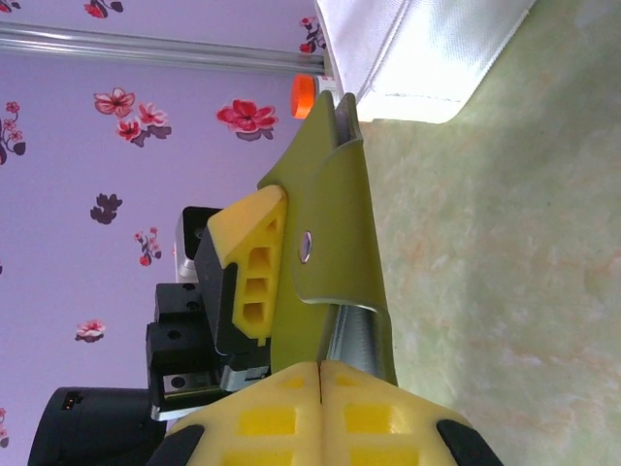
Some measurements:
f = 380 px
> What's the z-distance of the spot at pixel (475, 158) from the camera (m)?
0.311m
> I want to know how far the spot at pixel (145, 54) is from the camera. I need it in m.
0.704m
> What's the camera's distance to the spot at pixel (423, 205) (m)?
0.391m
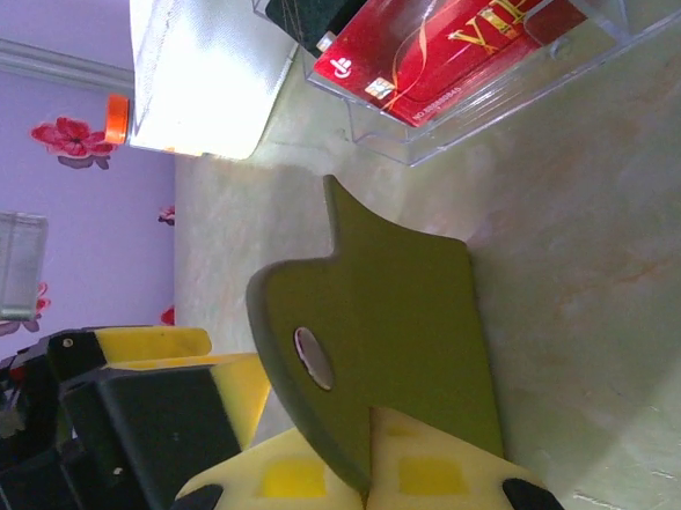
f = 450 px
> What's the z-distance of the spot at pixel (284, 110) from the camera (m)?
0.343m
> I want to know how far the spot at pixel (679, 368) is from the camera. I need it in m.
0.109m
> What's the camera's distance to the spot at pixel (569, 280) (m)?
0.136m
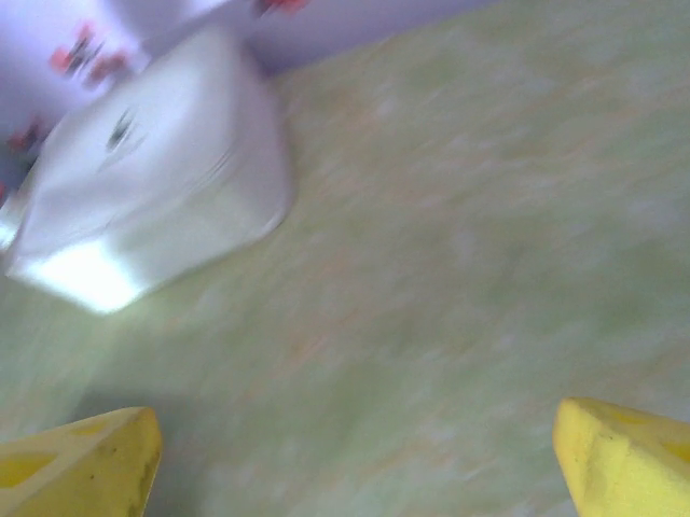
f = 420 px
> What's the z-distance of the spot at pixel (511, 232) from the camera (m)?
0.295m
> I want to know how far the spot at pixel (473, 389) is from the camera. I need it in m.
0.255m
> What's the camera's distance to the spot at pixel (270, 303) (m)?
0.353m
